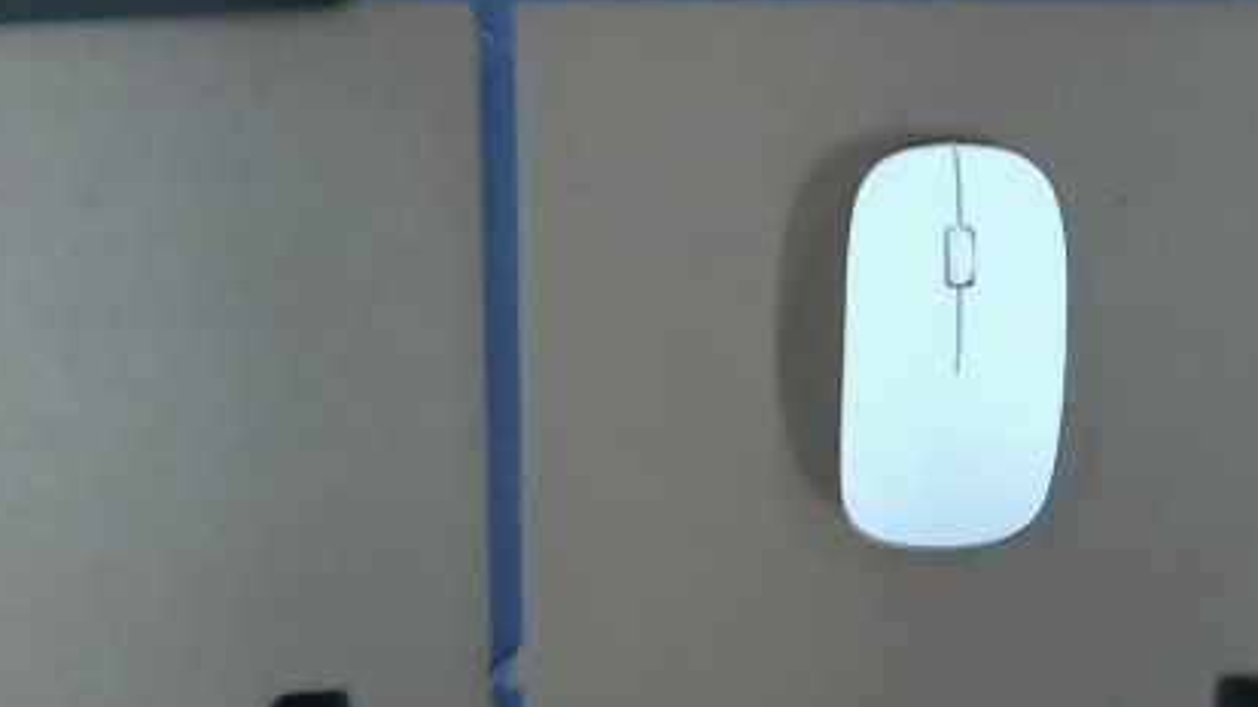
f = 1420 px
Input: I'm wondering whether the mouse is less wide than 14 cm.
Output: Yes
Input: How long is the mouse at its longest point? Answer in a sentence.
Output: Along its longest axis, the mouse measures 10.8 cm.
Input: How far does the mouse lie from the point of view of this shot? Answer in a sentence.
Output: The mouse sits 35.7 cm from the camera.
